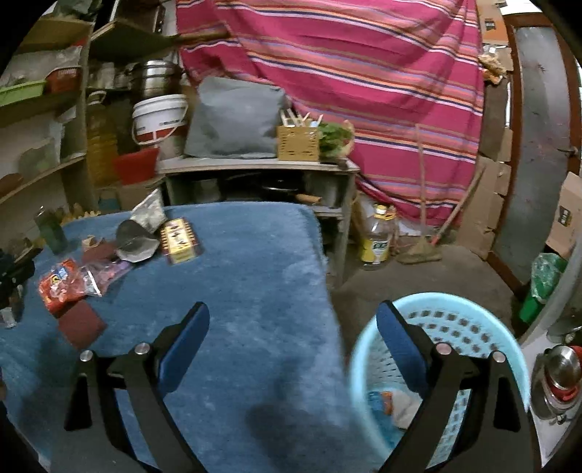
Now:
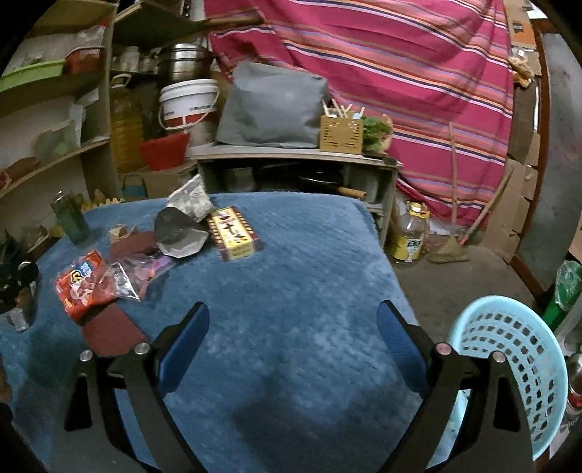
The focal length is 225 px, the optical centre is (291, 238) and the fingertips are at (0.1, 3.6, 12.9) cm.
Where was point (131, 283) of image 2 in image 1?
[96, 283]
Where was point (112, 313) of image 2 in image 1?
[81, 308]
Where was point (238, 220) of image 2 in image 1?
[185, 229]
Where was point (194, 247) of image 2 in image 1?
[147, 253]
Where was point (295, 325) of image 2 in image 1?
[212, 316]
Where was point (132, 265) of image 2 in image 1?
[98, 269]
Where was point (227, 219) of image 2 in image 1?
[176, 228]
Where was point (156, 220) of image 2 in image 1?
[117, 231]
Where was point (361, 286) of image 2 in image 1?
[276, 284]
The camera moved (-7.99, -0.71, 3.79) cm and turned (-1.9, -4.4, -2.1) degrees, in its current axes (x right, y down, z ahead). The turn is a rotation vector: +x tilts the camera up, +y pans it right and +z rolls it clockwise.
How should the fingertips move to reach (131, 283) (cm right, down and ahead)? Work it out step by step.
Same point in image 1: (96, 283)
Lens distortion: too large to triangulate
Depth by eye ≈ 22.0 cm
Right of the camera ≈ -19.6 cm
Down from the camera ≈ 5.5 cm
From the fingertips = (right, down, depth) - fingertips = (-19.6, 5.5, 22.0) - (0.1, 3.6, 12.9) = (-19.7, 1.9, 9.1) cm
Between the fingers? no
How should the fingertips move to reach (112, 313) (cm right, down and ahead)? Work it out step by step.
Same point in image 1: (81, 308)
Lens distortion: too large to triangulate
Depth by eye ≈ 18.8 cm
Right of the camera ≈ -21.0 cm
Down from the camera ≈ 8.7 cm
From the fingertips = (right, down, depth) - fingertips = (-21.0, 8.7, 18.8) - (0.1, 3.6, 12.9) = (-21.1, 5.1, 5.9) cm
Between the fingers? no
